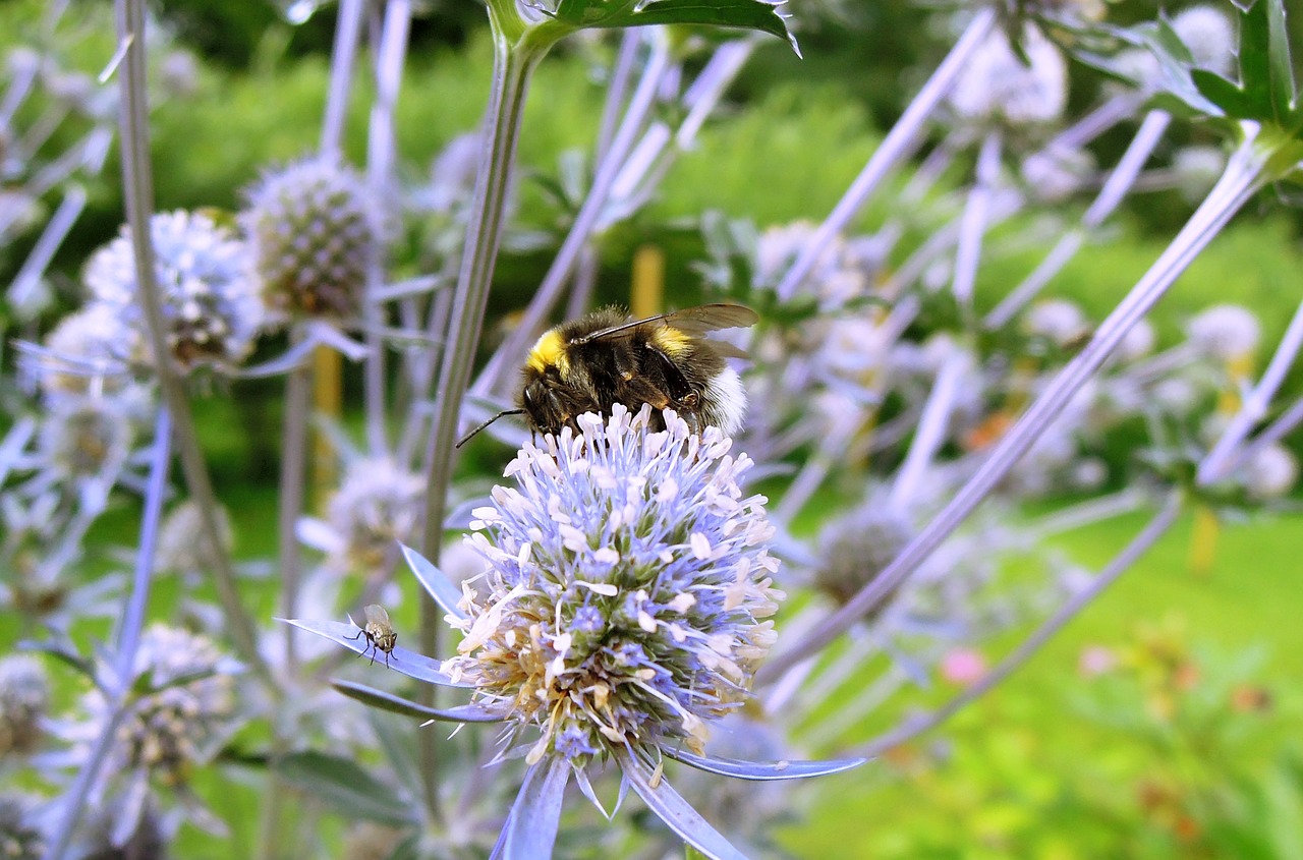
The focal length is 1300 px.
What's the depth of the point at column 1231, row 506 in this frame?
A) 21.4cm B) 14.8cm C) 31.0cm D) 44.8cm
B)
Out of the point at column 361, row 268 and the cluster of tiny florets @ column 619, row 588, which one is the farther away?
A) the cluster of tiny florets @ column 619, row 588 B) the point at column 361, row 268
B)
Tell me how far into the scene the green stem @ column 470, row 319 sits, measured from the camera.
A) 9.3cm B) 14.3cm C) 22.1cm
A)
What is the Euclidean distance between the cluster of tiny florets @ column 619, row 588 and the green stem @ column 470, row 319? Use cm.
2.2cm
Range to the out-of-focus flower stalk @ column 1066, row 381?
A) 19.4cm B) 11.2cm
B)
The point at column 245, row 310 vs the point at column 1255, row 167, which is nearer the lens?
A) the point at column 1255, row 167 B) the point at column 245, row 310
A)
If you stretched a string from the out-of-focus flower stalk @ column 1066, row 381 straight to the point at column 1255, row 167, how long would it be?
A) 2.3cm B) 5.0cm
A)
